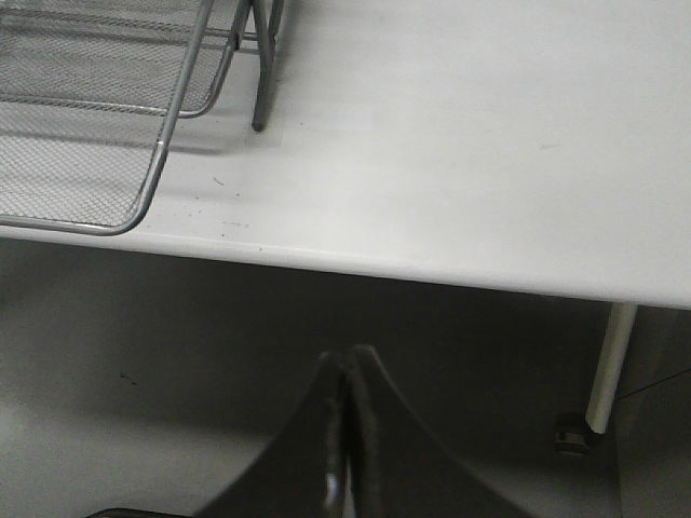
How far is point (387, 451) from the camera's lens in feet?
0.241

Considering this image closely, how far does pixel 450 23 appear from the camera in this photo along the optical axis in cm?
50.9

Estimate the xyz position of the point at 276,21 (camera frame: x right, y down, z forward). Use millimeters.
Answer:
(-60, -208, 493)

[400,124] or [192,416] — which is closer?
[400,124]

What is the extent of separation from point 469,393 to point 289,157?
742mm

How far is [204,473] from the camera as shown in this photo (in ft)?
3.345

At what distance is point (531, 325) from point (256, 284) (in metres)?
0.551

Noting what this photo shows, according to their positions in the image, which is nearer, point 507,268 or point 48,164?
point 507,268

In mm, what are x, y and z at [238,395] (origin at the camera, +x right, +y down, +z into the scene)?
(-210, 301, 1079)

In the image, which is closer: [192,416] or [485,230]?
[485,230]

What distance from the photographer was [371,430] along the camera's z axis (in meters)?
0.080

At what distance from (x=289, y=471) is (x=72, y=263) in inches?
47.52

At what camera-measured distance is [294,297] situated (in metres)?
1.042

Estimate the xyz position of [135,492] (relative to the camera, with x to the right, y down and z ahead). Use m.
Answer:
(-0.388, 0.462, 1.007)

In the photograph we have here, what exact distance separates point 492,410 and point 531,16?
2.417 feet

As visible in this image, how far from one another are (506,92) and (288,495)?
46.5 cm

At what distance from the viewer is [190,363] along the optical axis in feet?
3.639

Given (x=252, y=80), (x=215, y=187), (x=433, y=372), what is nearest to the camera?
(x=215, y=187)

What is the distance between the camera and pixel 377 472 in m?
0.069

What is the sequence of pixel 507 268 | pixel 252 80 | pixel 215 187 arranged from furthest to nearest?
1. pixel 252 80
2. pixel 215 187
3. pixel 507 268

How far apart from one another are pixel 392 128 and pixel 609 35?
9.12 inches

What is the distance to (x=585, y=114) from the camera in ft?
1.505

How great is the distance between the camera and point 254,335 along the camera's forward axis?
44.09 inches
